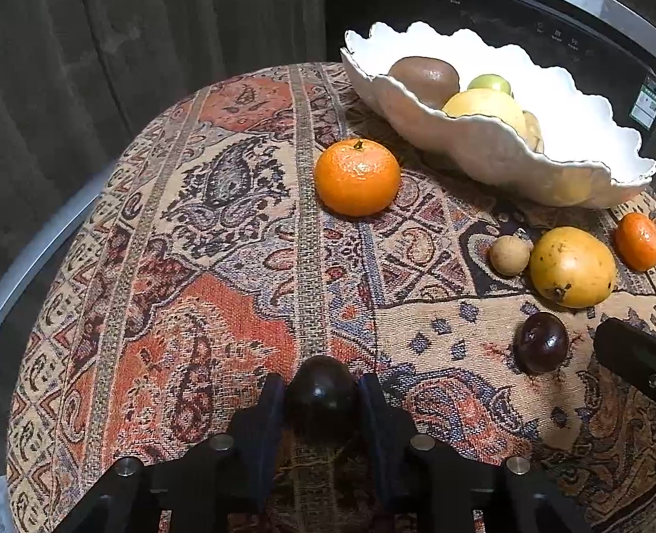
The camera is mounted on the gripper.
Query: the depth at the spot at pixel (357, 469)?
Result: 10.3 cm
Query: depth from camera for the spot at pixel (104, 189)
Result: 21.6 cm
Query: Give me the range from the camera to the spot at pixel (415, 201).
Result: 19.0 cm
